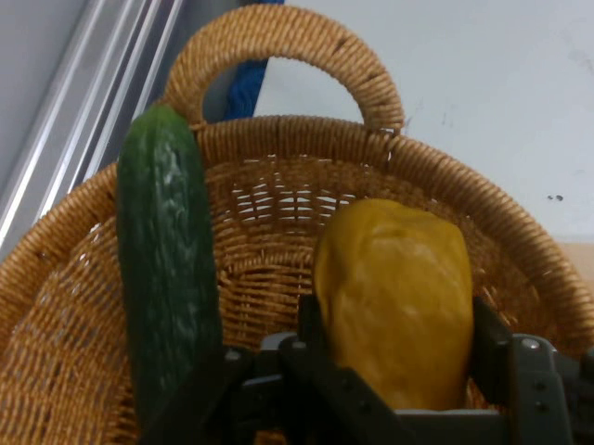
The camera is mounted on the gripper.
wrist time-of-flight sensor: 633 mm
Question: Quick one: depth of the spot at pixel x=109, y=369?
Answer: Roughly 29.4 centimeters from the viewpoint.

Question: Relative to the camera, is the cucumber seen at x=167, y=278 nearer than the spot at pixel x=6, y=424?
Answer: yes

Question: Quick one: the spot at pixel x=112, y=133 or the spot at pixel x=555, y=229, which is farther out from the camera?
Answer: The spot at pixel x=112, y=133, by depth.

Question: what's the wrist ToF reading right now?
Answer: The wrist time-of-flight sensor reads 633 mm.

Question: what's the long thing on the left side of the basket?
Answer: It's a green cucumber.

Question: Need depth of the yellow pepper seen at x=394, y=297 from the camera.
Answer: Roughly 15.1 centimeters from the viewpoint.

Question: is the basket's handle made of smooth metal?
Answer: No, it's woven wicker.

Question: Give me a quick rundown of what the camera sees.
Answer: A black gripper is around a yellow pepper in a round wicker basket, with a cucumber to the left and a white surface behind.

